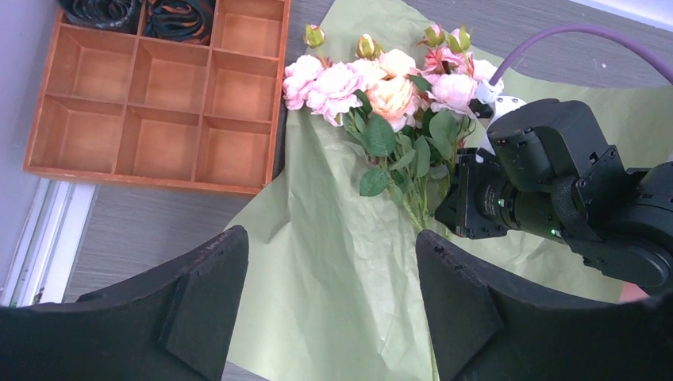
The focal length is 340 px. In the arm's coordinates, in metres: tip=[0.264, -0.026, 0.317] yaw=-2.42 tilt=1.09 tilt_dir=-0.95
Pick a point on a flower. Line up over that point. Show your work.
Flower: at (330, 99)
Spot straight below the gripper: (296, 250)
Error right in the picture ~ 0.037 m
Error up in the picture ~ 0.175 m
Picture right, in the arm's axes = (cos(yaw), sin(yaw)) = (cos(-2.42), sin(-2.42)) = (-0.751, -0.661)
Picture up, in the arm's axes = (-sin(yaw), cos(yaw)) = (0.661, -0.751)
Move = error right * picture right + error up * picture up = 0.037 * (-0.751, -0.661) + 0.175 * (0.661, -0.751) = (0.088, -0.156) m
Goal = tip + move = (0.264, -0.026) + (0.088, -0.156) = (0.352, -0.182) m
Distance to move = sqrt(0.088**2 + (-0.156)**2) = 0.179 m
Lined up before moving (within 0.02 m)? 0.179 >= 0.02, so no
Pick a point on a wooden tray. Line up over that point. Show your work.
Wooden tray: at (157, 111)
Spot straight below the gripper: (296, 250)
Error right in the picture ~ -0.162 m
Error up in the picture ~ 0.163 m
Picture right, in the arm's axes = (cos(yaw), sin(yaw)) = (cos(-2.42), sin(-2.42)) = (-0.751, -0.661)
Picture up, in the arm's axes = (-sin(yaw), cos(yaw)) = (0.661, -0.751)
Move = error right * picture right + error up * picture up = -0.162 * (-0.751, -0.661) + 0.163 * (0.661, -0.751) = (0.229, -0.015) m
Goal = tip + move = (0.264, -0.026) + (0.229, -0.015) = (0.493, -0.041) m
Distance to move = sqrt(0.229**2 + (-0.015)**2) = 0.229 m
Lined up before moving (within 0.02 m)? 0.229 >= 0.02, so no
